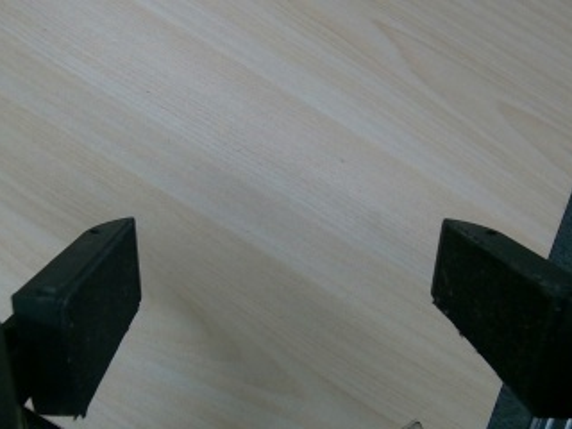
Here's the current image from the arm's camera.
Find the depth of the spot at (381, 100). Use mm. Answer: Roughly 213 mm from the viewpoint.
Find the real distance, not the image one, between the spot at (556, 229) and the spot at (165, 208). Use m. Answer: approx 0.205 m
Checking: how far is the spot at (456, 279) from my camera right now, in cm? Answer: Depth: 9.3 cm.
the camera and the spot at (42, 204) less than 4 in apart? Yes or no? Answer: No
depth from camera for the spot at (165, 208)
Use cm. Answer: Maybe 17.9 cm.
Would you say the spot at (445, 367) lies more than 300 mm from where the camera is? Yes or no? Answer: No
